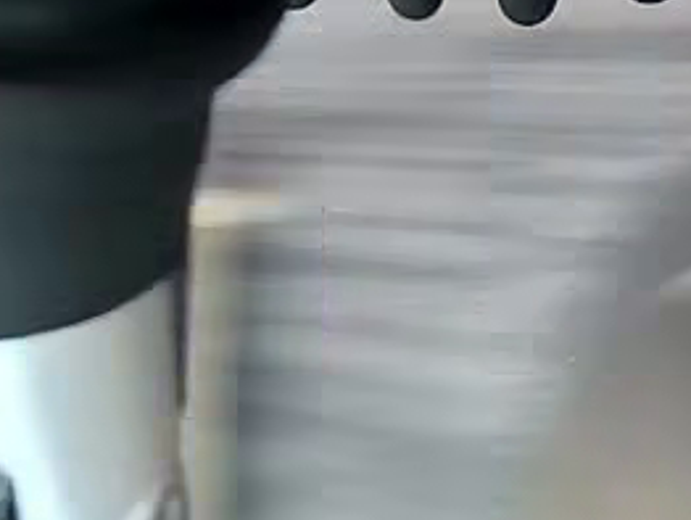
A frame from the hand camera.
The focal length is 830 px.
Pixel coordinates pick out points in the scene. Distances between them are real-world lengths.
The Euclidean distance from point (106, 104) to point (61, 125) measures 3 mm.
The estimated depth of point (106, 267) from the camera is 74 mm.
As far as I can tell, point (106, 104) is 64 mm from the camera.
From the lens, point (135, 133) is about 67 mm away.
